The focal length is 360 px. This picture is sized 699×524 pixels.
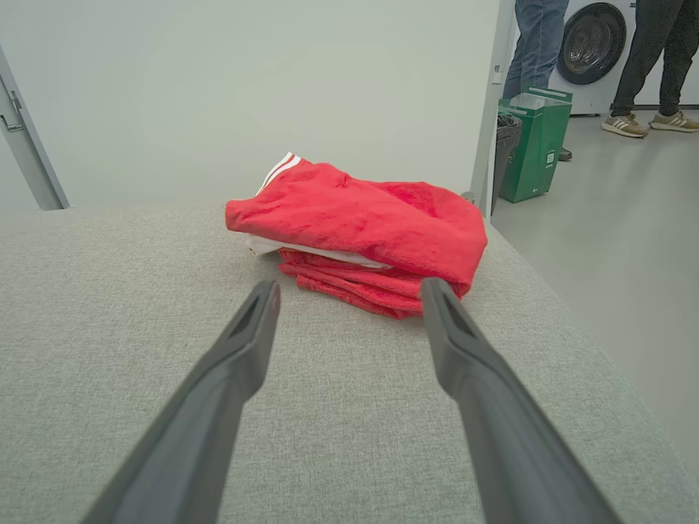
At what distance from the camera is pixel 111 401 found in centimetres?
21.9

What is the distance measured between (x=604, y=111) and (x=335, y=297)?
3.051 meters

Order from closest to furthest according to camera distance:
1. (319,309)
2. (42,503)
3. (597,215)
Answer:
(42,503) → (319,309) → (597,215)

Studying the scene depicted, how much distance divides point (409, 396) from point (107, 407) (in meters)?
0.189

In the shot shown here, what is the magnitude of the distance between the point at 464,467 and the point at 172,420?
18.5 cm

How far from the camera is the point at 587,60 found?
2.279 m

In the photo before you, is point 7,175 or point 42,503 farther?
point 7,175

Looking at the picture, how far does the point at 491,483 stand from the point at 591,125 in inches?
121.79

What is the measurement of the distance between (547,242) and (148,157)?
132.7 cm

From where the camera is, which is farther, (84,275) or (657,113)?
(657,113)

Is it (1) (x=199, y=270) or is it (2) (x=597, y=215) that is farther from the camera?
(2) (x=597, y=215)

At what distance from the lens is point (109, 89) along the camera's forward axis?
0.656 meters

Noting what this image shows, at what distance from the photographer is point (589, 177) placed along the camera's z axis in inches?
71.70

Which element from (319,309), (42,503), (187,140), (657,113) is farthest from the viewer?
(657,113)

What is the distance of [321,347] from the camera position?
25.4 cm

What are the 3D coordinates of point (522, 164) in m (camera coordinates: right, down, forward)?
(0.654, -0.371, 1.366)

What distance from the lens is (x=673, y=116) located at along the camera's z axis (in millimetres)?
2265

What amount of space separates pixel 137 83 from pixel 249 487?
73.9cm

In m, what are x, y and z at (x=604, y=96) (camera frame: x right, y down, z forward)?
(1.752, -1.137, 2.450)

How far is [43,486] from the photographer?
0.186 meters

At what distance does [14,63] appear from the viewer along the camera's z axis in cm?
61.7

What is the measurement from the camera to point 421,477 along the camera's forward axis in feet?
0.638

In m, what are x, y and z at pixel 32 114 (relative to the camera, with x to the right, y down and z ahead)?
(-0.629, -0.293, 0.669)
